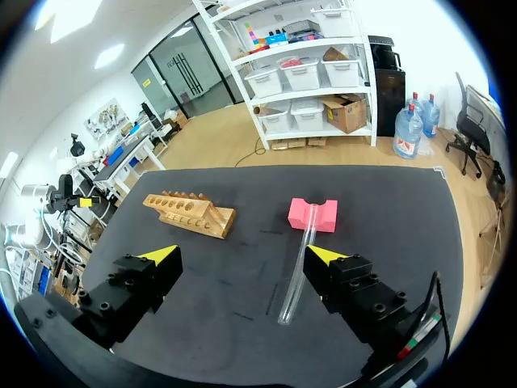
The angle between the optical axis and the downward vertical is 44°.
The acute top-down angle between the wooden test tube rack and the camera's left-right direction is 18°.
